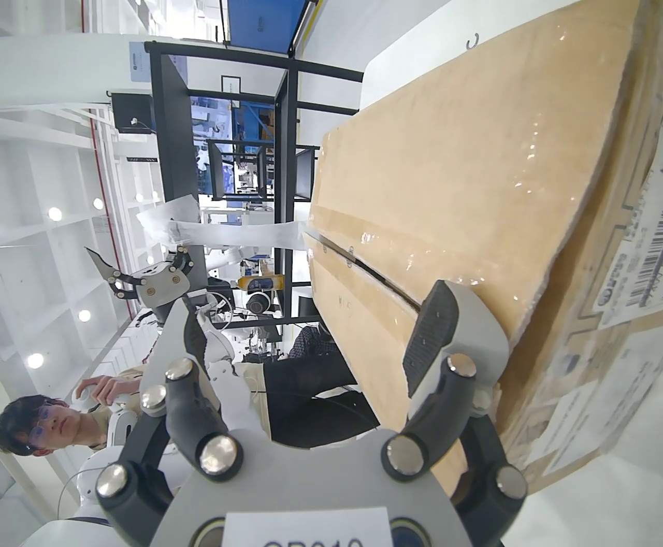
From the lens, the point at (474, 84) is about 0.093 m away.
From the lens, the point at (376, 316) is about 0.180 m away.
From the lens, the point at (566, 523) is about 0.193 m away.
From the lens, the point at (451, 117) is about 0.105 m away.
